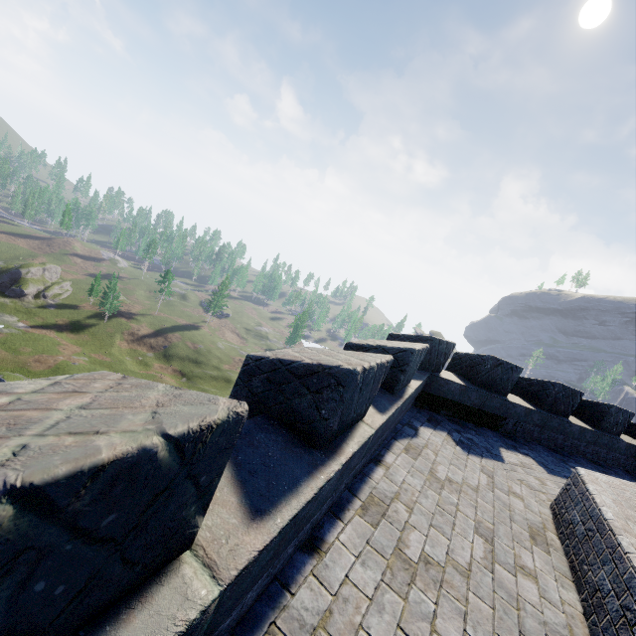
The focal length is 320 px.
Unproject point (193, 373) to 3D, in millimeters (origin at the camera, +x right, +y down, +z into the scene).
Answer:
(-25223, 11154, 64312)

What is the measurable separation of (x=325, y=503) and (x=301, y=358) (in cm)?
150

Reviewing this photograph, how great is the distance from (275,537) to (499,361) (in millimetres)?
9229

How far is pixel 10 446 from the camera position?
988mm

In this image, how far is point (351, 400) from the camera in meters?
3.24

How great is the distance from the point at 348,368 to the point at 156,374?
6187 cm

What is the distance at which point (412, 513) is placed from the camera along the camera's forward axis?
4.52 m

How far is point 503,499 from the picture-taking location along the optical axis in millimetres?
5984

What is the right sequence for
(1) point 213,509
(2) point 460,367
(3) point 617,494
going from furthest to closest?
(2) point 460,367 → (3) point 617,494 → (1) point 213,509

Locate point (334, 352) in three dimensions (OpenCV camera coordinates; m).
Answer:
(0.21, 0.44, 4.11)

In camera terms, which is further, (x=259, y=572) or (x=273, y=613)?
(x=273, y=613)

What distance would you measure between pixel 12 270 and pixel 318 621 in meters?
82.5

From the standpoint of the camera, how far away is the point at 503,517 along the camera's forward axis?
212 inches

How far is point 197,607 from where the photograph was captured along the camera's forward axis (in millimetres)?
1525

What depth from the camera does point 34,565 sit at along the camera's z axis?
0.96 m

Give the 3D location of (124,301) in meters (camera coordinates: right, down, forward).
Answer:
(-46.92, -3.98, 77.19)

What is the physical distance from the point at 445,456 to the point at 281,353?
495cm

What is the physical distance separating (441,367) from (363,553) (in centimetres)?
632

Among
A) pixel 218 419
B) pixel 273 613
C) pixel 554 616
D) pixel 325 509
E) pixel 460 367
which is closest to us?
pixel 218 419

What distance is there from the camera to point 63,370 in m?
45.7

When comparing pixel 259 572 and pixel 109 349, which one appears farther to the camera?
pixel 109 349

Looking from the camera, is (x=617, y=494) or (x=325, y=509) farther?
(x=617, y=494)

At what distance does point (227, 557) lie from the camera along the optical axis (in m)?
1.80
